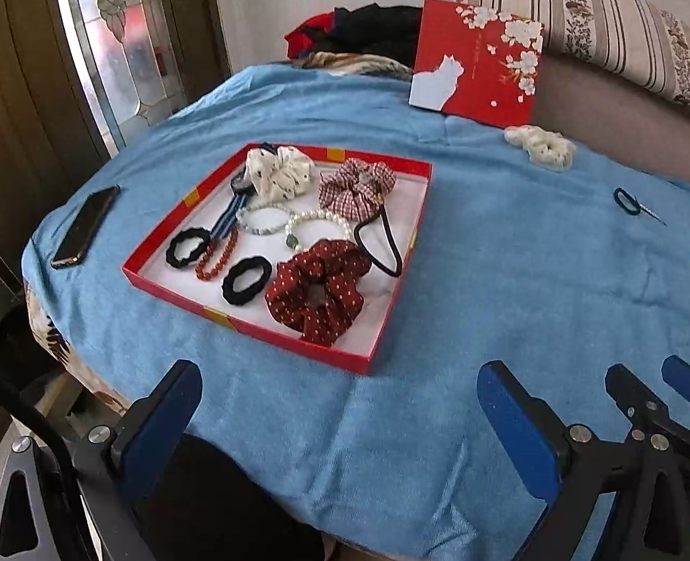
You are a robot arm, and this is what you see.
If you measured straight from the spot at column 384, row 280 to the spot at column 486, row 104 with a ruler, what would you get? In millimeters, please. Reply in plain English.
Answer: distance from the spot at column 384, row 280 to the spot at column 486, row 104 is roughly 442mm
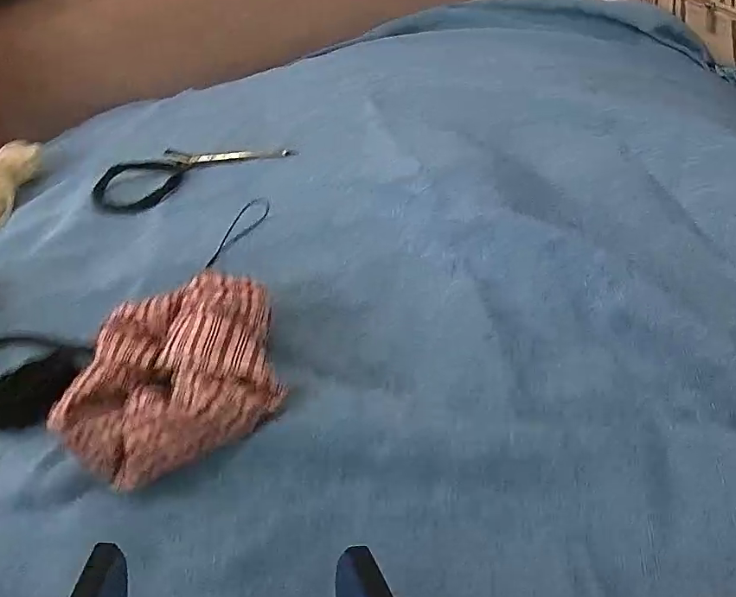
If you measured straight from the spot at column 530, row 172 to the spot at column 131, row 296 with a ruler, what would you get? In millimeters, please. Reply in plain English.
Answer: distance from the spot at column 530, row 172 to the spot at column 131, row 296 is roughly 207mm
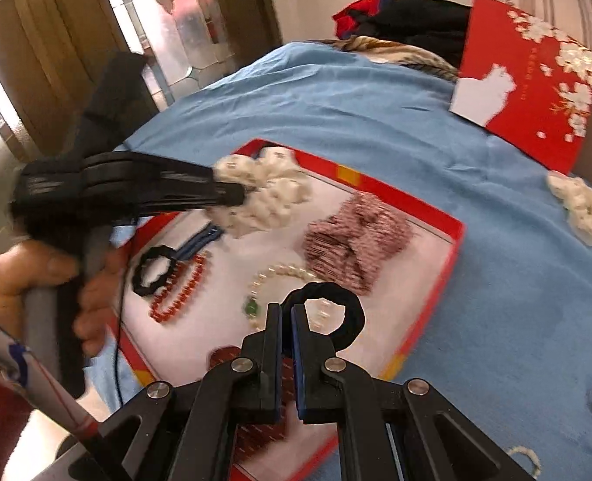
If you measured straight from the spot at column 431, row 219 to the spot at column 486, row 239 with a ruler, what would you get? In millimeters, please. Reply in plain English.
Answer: distance from the spot at column 431, row 219 to the spot at column 486, row 239 is roughly 70mm
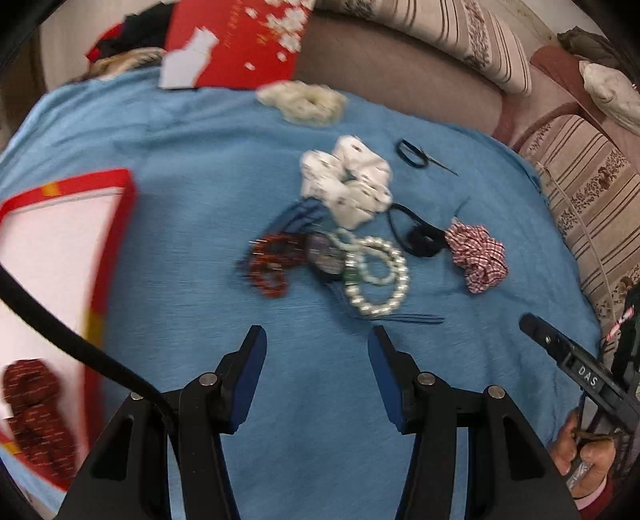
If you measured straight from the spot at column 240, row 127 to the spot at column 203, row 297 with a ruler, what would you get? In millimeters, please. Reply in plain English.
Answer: distance from the spot at column 240, row 127 to the spot at column 203, row 297 is roughly 206mm
